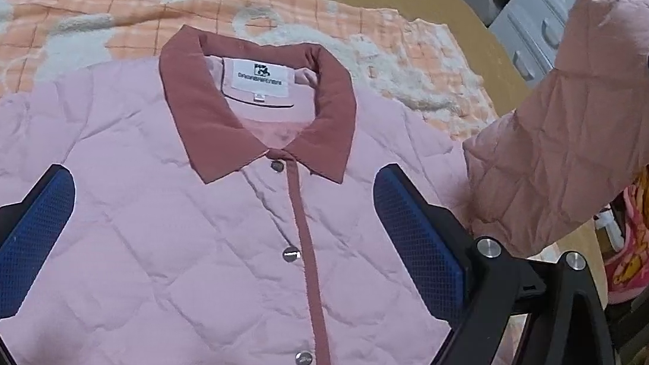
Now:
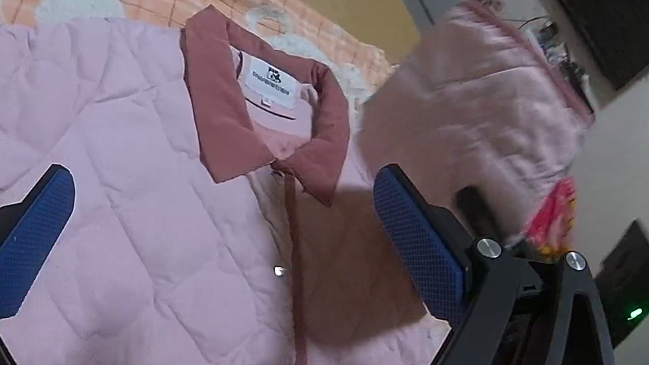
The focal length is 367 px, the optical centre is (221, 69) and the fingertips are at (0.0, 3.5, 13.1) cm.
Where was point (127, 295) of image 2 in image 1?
[127, 292]
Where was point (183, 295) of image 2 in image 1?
[182, 289]
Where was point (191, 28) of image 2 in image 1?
[165, 52]
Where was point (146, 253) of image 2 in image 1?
[142, 255]
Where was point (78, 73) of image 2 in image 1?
[66, 119]
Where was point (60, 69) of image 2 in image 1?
[51, 118]
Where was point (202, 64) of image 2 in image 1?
[176, 82]
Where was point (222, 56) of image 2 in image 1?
[196, 68]
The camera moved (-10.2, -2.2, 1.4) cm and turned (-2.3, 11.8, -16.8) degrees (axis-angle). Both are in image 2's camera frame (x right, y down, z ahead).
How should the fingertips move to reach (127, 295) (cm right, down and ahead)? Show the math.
Match in image 1: (127, 292)
Lens distortion: too large to triangulate
Depth ≈ 20.1 cm
Right of the camera ≈ -6.1 cm
Down from the camera ≈ 14.8 cm
From the fingertips = (right, down, depth) - fingertips = (-6.1, 14.8, 20.1) - (0.0, 3.5, 13.1) = (-6.1, 11.3, 7.0) cm
Would closing now pinch that exact spot? no
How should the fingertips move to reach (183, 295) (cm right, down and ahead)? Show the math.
Match in image 1: (182, 289)
Lens distortion: too large to triangulate
Depth ≈ 22.3 cm
Right of the camera ≈ -2.7 cm
Down from the camera ≈ 16.0 cm
From the fingertips = (right, down, depth) - fingertips = (-2.7, 16.0, 22.3) - (0.0, 3.5, 13.1) = (-2.7, 12.5, 9.2) cm
Would closing now pinch that exact spot? no
